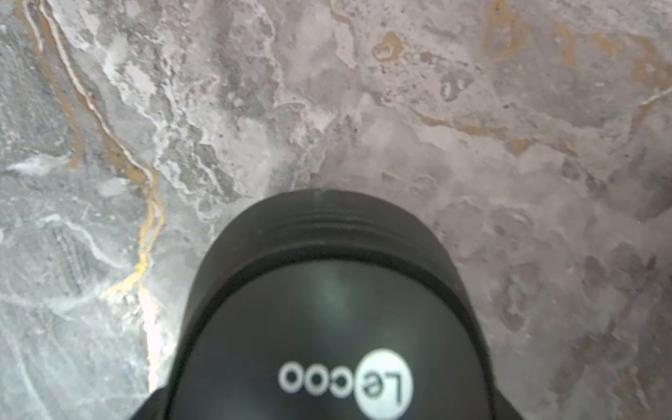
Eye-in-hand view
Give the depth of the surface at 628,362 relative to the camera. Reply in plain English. That's 13.2 cm.
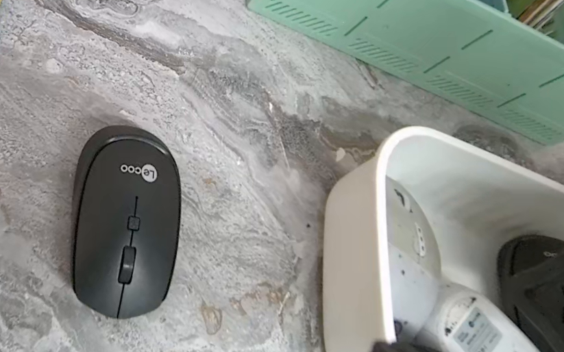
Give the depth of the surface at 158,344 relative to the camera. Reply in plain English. That's 24.7 cm.
